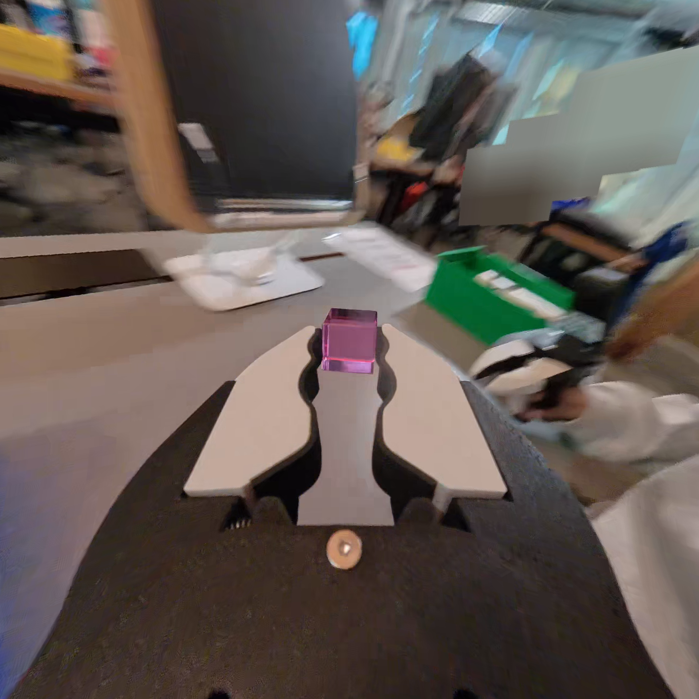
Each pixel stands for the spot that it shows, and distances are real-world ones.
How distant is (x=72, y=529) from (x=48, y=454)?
0.07 m

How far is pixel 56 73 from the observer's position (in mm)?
1084

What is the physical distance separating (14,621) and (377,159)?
2773 millimetres

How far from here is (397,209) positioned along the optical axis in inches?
137.03

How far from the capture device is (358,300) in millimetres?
576

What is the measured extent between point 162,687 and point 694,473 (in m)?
0.44

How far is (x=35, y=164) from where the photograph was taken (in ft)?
7.49

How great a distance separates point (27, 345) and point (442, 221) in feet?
15.34

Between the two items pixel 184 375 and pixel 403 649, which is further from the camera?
pixel 184 375

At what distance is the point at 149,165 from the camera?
0.29 meters

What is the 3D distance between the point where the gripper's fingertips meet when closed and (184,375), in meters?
0.27

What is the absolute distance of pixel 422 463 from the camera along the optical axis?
0.07 meters

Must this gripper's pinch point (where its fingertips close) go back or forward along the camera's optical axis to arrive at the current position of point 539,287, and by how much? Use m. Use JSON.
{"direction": "forward", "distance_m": 0.508}

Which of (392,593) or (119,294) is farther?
(119,294)

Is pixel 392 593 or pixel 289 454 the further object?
pixel 289 454

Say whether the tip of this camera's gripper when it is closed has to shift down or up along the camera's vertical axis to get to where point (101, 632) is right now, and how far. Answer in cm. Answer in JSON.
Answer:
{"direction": "down", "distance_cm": 4.9}

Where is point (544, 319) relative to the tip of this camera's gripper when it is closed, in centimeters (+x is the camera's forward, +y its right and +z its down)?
(33.7, 32.1, -3.9)

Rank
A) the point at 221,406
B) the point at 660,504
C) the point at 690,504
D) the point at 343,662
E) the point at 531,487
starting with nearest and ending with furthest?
the point at 343,662 < the point at 531,487 < the point at 221,406 < the point at 690,504 < the point at 660,504

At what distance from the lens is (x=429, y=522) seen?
57 millimetres

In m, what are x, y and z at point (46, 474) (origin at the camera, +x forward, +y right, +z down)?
(0.229, -0.237, 0.097)

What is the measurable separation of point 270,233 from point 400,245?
39.7cm

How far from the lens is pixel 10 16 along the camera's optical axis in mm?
1424

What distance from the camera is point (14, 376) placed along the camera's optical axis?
280mm

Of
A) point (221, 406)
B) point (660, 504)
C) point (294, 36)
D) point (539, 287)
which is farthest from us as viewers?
point (539, 287)

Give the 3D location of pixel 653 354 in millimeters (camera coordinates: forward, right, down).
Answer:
(2821, 2922, 51)

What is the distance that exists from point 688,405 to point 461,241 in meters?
4.05

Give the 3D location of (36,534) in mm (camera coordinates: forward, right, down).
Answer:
(201, -215, 127)
